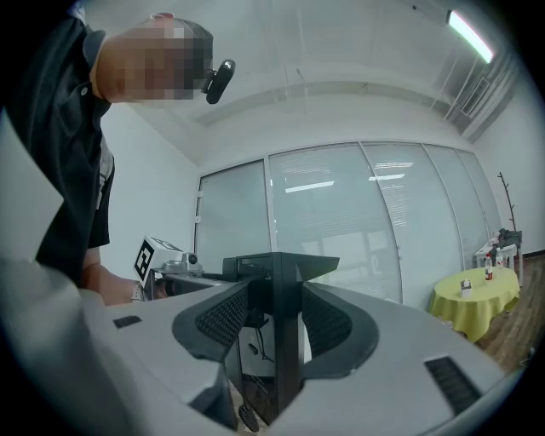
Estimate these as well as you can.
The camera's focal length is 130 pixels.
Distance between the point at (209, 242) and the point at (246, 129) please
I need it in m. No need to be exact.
1.55 m.

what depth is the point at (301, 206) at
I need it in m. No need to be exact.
1.12 m.

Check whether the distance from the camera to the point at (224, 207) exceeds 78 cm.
Yes.

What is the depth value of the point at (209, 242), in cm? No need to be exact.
123 cm.

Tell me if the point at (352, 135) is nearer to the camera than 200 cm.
Yes.

